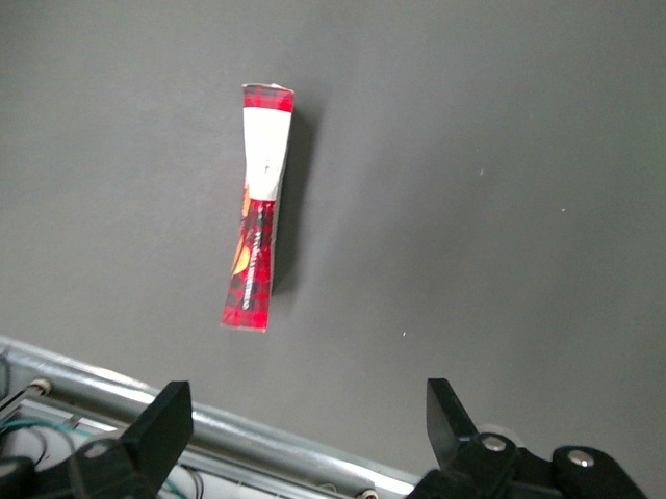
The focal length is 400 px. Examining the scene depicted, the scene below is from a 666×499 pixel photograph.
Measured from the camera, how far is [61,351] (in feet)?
1.525

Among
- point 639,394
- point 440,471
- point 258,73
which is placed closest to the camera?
point 440,471

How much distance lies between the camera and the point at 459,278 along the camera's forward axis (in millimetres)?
489

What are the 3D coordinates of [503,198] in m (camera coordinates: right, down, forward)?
(0.196, -0.067, 0.471)

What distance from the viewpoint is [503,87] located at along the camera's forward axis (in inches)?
17.48

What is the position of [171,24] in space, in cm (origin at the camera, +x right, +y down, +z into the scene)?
(-16.6, -23.2, 40.3)

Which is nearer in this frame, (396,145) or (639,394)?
(396,145)

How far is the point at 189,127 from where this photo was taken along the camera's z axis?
0.426 metres

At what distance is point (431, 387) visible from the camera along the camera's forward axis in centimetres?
14.0

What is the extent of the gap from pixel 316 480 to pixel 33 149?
1.635 ft

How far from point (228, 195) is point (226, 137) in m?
0.062

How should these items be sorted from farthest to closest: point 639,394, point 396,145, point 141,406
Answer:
point 639,394, point 141,406, point 396,145

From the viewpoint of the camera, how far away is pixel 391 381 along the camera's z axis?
20.07 inches

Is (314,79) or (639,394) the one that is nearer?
(314,79)

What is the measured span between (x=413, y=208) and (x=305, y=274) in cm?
14.7

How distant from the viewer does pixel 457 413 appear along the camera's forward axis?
120 mm

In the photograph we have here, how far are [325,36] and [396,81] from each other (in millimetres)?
88

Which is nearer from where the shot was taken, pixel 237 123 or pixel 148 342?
pixel 237 123

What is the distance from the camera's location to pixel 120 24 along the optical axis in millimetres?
400

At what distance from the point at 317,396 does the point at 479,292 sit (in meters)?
0.238

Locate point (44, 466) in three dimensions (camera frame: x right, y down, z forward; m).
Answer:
(-0.329, 0.238, 0.453)

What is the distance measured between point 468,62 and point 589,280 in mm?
305

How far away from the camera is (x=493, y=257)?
486 millimetres
